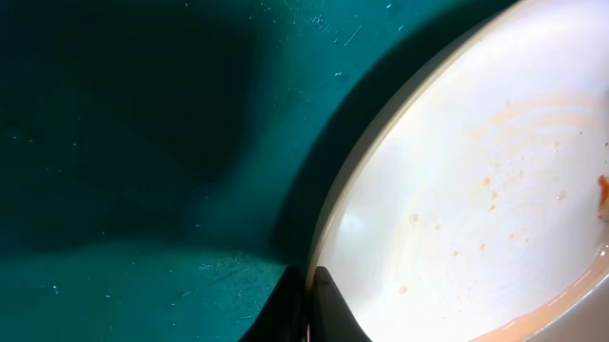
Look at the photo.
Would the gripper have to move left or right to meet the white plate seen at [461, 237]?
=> right
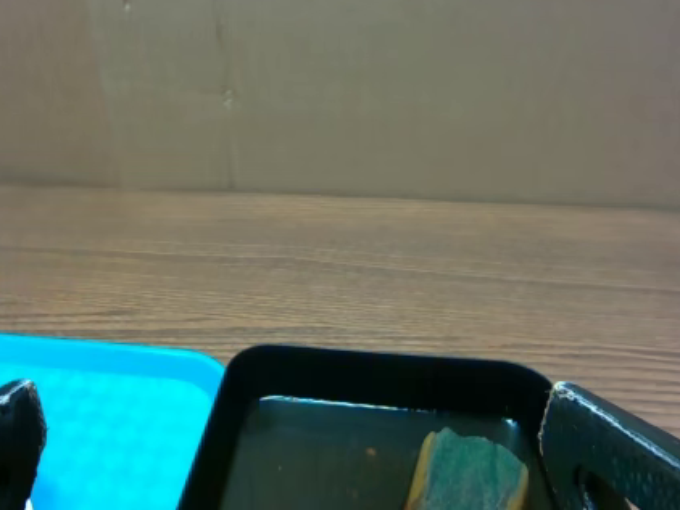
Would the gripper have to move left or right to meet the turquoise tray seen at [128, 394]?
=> left
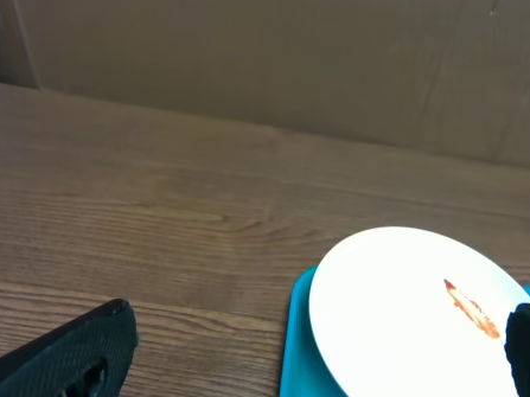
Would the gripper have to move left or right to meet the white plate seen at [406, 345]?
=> right
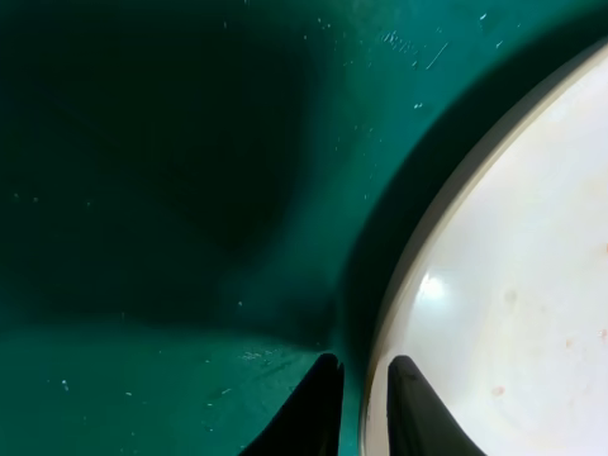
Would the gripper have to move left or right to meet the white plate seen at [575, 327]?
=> right
